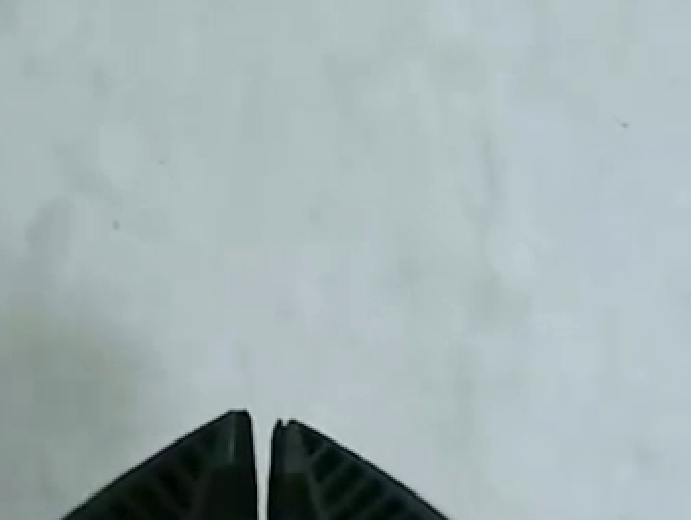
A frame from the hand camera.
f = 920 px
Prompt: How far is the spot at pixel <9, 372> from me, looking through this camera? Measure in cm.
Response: 15.4

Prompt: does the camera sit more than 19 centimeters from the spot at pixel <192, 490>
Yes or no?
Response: no

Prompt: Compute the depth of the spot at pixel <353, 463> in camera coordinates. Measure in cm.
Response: 11.9

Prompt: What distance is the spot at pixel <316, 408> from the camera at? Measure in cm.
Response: 16.0

